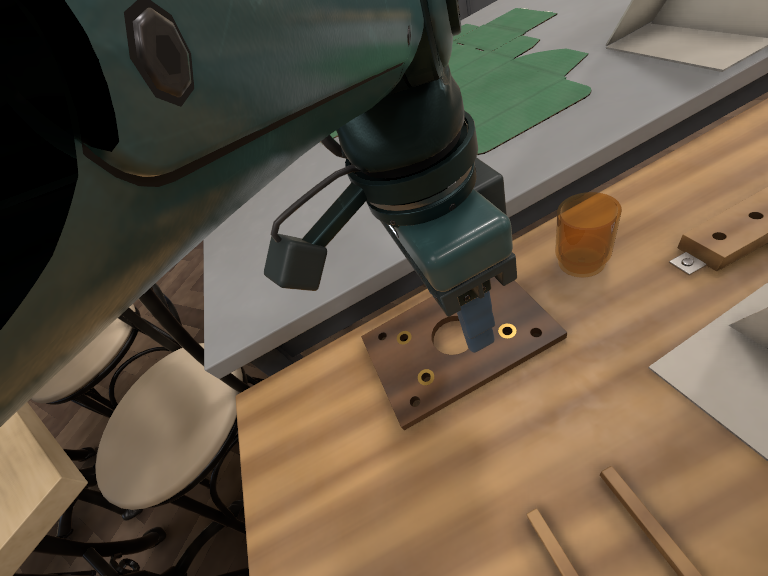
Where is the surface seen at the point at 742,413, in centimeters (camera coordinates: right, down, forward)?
(29.2, 10.2, 28.1)

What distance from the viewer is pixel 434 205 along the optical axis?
0.568 ft

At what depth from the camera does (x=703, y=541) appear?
24.8cm

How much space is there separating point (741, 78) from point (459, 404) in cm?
56.2

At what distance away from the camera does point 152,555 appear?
1.113m

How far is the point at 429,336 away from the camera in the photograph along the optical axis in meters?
0.412

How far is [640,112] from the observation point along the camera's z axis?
18.00 inches

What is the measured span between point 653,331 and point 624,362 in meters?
0.046

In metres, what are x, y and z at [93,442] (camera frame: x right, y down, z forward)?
(-1.265, 0.673, 1.503)

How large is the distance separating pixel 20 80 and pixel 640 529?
0.389 metres

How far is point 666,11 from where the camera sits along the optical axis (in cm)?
54.9

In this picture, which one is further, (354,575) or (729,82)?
(729,82)

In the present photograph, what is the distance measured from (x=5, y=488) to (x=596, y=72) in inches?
41.41

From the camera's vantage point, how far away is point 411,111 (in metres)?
0.146

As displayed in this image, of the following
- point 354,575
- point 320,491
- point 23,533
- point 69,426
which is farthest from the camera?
point 69,426

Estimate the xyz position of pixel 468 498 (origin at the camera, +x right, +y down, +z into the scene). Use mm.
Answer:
(76, 190, 311)

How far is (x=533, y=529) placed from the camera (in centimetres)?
28.3

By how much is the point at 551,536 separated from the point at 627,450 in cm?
9.9

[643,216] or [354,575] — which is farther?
[643,216]

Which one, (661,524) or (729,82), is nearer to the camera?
(661,524)

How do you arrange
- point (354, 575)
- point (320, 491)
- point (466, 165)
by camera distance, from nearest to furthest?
point (466, 165)
point (354, 575)
point (320, 491)

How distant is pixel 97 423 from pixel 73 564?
55.8 centimetres

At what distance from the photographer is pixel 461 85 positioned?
67.1 cm
